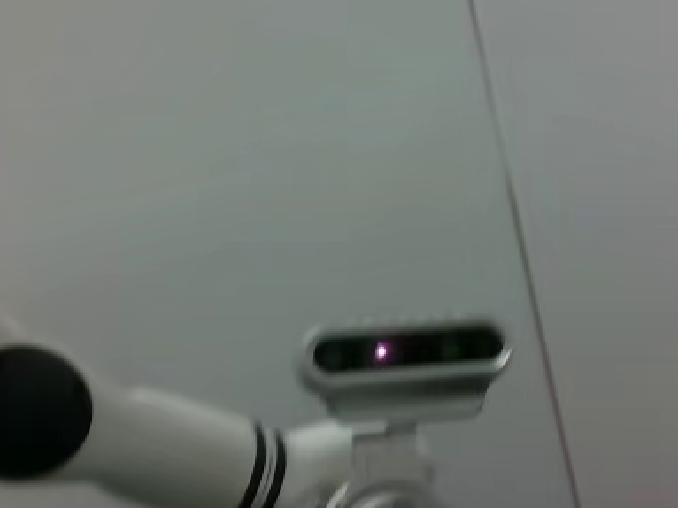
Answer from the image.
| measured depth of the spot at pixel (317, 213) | 0.73 m |
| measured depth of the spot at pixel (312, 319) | 0.73 m |
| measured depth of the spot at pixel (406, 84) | 0.74 m |
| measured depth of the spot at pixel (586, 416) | 0.72 m |
